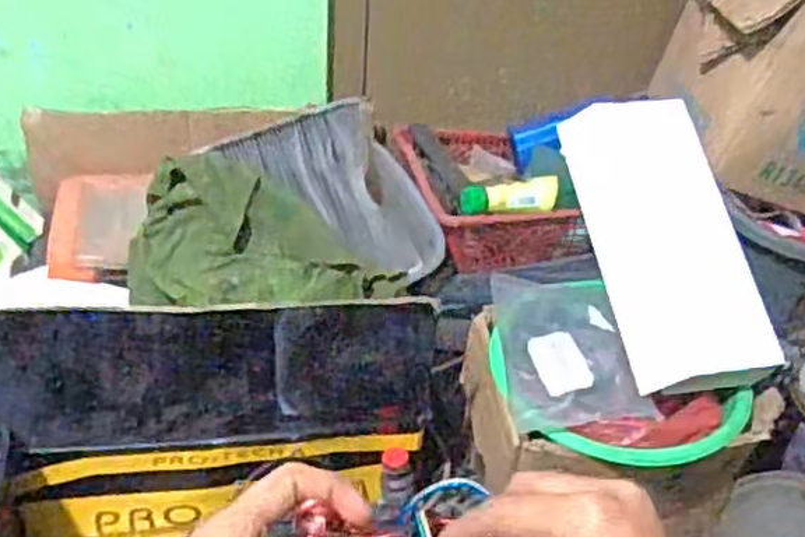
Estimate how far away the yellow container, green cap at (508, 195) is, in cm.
99.5
